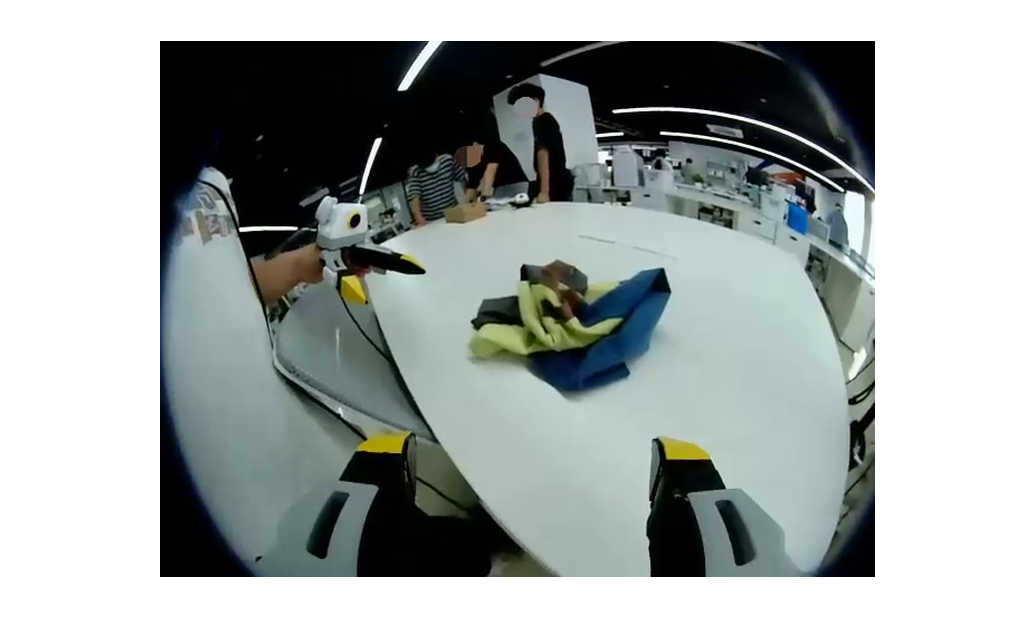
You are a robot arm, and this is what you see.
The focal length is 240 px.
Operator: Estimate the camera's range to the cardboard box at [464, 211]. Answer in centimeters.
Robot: 116.4
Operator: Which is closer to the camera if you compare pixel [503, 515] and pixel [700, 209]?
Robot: pixel [503, 515]
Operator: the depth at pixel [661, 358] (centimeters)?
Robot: 24.4
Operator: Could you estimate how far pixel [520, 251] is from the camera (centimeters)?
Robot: 60.7
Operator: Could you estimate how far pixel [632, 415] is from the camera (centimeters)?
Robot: 19.8
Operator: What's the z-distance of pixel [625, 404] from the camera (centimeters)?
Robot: 20.9
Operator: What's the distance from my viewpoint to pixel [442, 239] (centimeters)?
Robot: 95.5
